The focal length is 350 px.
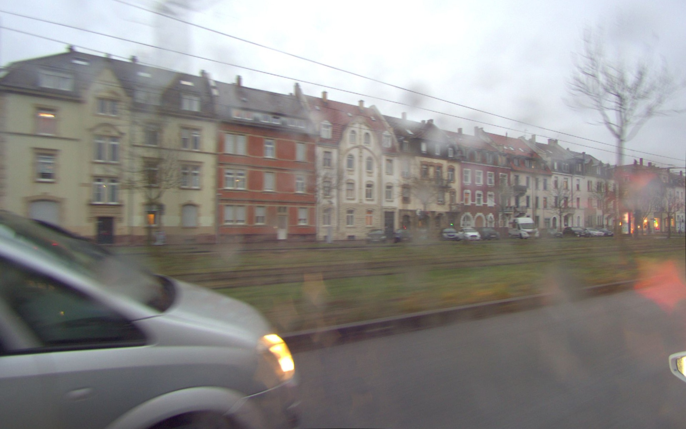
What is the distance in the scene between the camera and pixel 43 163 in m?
28.8

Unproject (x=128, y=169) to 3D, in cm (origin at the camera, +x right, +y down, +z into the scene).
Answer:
(-1934, -408, 3129)

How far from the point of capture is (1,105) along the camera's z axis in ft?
89.4

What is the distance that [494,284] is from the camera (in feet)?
23.3

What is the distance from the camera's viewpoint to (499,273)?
9.17m

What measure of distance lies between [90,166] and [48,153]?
3.02 meters

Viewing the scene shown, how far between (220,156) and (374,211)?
773 inches

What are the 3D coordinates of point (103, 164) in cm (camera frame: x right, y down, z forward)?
(-2095, -438, 3037)

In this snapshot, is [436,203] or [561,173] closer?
[436,203]

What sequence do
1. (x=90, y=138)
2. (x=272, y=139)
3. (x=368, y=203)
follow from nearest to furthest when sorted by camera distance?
(x=90, y=138)
(x=272, y=139)
(x=368, y=203)

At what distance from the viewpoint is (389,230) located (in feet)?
153

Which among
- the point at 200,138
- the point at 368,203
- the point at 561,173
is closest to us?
the point at 200,138

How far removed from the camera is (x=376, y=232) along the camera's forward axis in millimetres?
31261

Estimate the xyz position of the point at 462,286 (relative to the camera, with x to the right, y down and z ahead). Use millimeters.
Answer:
(2448, 1396, 7341)

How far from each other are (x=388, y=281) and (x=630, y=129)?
985 centimetres

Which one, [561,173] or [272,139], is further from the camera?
[561,173]

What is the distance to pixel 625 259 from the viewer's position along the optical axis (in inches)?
513

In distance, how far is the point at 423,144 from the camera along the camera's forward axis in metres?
49.6

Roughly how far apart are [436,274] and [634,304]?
413 centimetres

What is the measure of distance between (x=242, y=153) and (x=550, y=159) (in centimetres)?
5768

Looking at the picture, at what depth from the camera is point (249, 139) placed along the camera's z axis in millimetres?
36955

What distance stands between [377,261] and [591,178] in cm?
7845

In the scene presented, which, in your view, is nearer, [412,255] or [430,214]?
[412,255]
